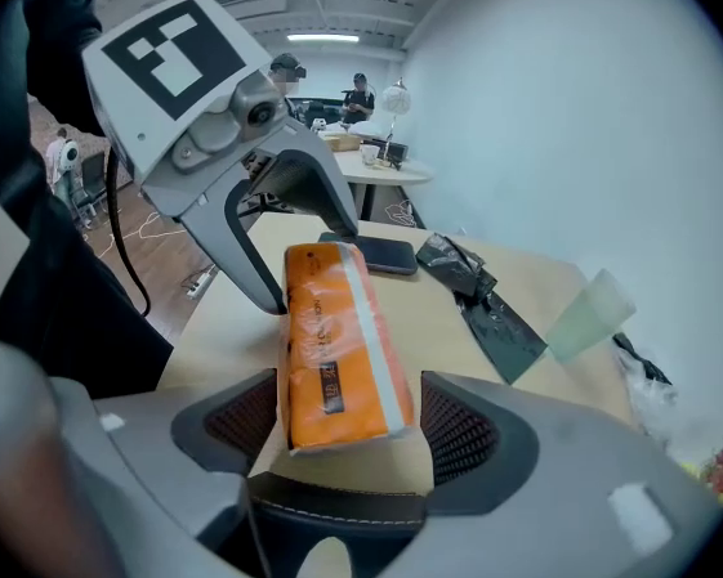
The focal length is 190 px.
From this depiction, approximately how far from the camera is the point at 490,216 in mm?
989

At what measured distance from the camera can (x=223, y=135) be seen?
76 mm

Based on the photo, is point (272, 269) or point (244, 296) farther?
point (272, 269)

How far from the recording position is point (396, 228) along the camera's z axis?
1.318ft

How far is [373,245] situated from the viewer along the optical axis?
327 millimetres

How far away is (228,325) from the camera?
0.198m

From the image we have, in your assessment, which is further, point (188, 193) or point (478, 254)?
point (478, 254)

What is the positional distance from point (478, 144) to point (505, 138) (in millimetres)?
260

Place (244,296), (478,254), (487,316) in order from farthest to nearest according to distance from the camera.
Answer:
(478,254), (487,316), (244,296)

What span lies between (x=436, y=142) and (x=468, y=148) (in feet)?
1.913

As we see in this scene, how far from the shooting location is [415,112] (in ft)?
6.171

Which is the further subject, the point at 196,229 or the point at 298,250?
the point at 298,250

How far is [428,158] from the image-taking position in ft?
5.586

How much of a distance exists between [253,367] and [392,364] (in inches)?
6.07

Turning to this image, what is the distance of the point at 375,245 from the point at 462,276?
0.487 ft

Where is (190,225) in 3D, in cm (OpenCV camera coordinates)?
(-9.7, -3.5, 8.3)

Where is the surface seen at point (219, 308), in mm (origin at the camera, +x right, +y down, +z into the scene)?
(-177, 26, 209)

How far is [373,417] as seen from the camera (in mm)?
83

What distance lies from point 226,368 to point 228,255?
0.135m

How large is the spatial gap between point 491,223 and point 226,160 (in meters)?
1.262

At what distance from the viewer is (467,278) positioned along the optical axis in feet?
0.877

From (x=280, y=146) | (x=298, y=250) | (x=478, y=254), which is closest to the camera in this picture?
(x=280, y=146)

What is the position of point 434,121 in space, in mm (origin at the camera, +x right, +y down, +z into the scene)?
(758, -1653, 1487)
